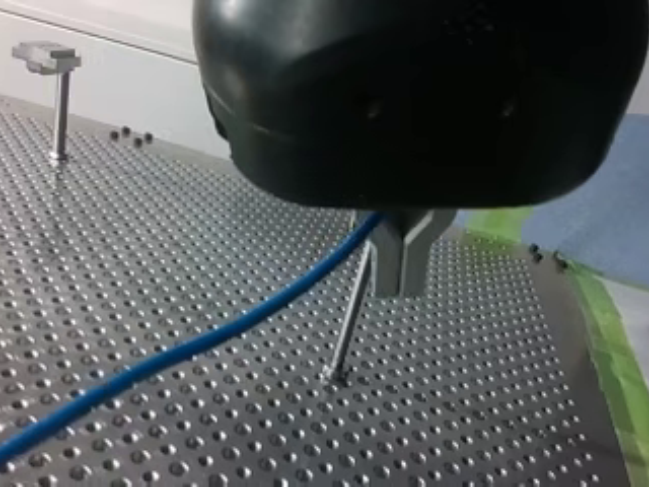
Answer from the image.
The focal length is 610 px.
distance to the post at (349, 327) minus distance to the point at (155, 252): -4.6 inches
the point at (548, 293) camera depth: 24.8 inches
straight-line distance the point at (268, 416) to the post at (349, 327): 3.0 inches
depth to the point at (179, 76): 48.8 inches
